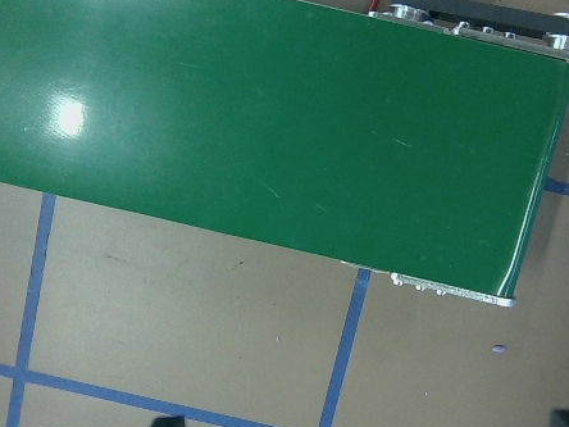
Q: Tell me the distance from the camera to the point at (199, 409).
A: 47.7 centimetres.
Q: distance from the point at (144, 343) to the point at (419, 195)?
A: 24.8 centimetres.
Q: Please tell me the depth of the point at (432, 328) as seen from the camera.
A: 44.7 centimetres.
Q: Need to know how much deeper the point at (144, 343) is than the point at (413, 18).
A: 10.2 centimetres.
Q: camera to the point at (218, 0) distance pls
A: 35.7 centimetres.
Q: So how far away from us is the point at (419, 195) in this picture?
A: 36.5 centimetres.
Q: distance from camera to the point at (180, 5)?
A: 36.0 centimetres.
